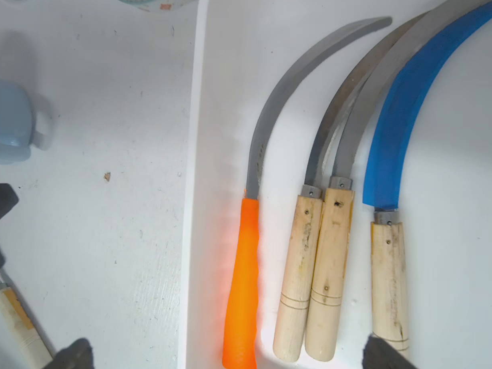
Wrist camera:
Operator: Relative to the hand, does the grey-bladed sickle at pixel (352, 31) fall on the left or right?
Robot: right
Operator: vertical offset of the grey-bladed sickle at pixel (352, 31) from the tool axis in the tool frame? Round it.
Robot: up: 10 centimetres
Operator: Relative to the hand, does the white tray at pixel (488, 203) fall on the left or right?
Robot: right
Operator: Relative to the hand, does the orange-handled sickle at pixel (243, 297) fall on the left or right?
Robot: right
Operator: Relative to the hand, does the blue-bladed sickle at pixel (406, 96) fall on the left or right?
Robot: right
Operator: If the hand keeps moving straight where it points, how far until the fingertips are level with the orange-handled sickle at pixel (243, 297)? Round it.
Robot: 12 centimetres
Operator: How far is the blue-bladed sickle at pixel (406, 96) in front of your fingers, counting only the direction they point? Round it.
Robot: 14 centimetres
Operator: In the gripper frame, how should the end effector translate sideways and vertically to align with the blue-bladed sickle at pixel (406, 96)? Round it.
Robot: right: 14 centimetres / up: 6 centimetres
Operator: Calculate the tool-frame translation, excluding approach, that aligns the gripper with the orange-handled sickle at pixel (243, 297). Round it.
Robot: right: 3 centimetres / down: 10 centimetres
